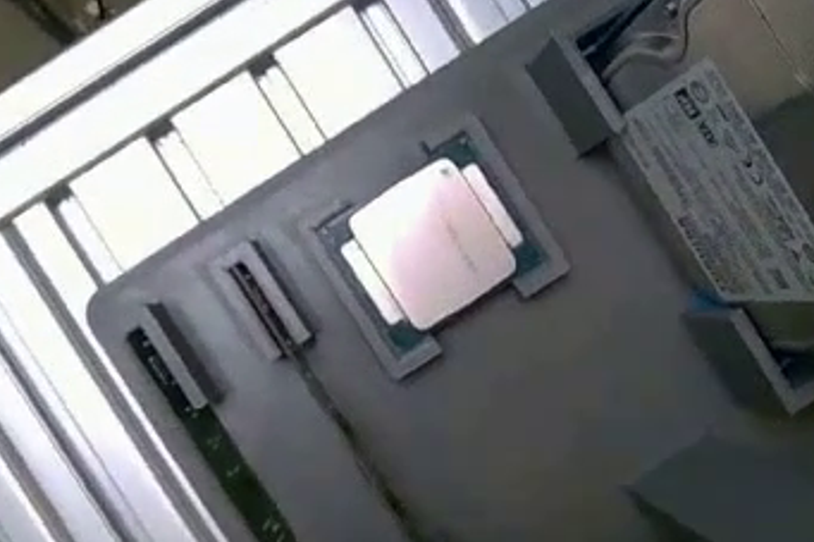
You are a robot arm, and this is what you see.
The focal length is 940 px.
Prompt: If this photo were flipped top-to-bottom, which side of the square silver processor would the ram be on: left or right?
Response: Left.

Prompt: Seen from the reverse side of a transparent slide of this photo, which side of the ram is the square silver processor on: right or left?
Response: Left.

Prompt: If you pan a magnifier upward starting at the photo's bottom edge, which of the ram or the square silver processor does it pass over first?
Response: The ram.

